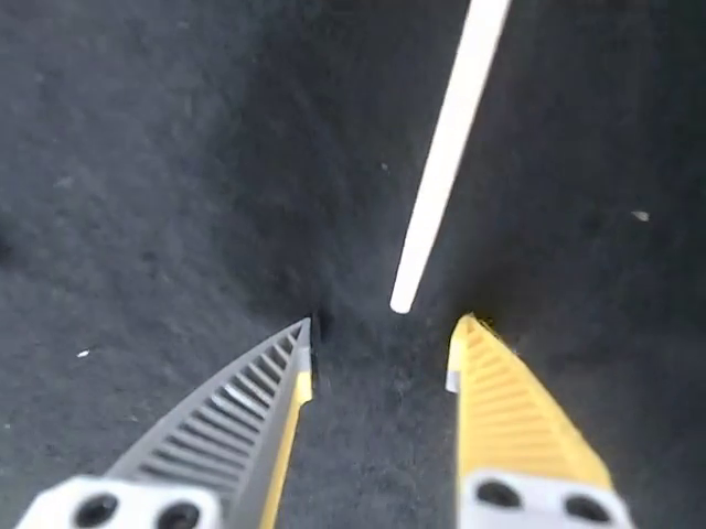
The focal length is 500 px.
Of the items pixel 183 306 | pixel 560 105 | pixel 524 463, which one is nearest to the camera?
pixel 524 463

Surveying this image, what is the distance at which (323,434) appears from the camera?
5.48 inches

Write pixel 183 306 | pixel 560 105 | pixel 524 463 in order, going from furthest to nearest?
pixel 183 306
pixel 560 105
pixel 524 463

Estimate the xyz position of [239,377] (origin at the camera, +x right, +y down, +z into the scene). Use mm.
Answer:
(-20, 24, 102)

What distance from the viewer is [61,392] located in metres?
0.14

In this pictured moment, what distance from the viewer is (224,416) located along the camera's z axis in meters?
0.09

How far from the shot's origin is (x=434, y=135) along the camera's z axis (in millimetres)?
104

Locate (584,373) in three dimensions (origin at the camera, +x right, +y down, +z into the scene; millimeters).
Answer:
(62, 29, 129)

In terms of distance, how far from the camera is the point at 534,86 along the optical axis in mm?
100

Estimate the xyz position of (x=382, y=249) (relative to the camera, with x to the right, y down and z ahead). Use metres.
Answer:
(0.010, -0.002, 0.115)

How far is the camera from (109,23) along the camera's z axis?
0.318 ft

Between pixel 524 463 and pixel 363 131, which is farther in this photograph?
pixel 363 131

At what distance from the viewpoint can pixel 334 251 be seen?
0.12 m

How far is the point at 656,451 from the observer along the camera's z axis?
0.14m

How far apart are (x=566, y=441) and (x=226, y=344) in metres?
0.08

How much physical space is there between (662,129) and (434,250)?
0.05 m

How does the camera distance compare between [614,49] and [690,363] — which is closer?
[614,49]

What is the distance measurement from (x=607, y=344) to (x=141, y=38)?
12.6cm

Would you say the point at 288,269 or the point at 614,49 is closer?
the point at 614,49

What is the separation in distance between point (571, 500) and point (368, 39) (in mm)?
85

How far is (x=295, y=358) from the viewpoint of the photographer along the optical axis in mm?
109

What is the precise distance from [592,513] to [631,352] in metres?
0.07

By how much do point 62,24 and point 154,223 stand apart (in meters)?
0.04
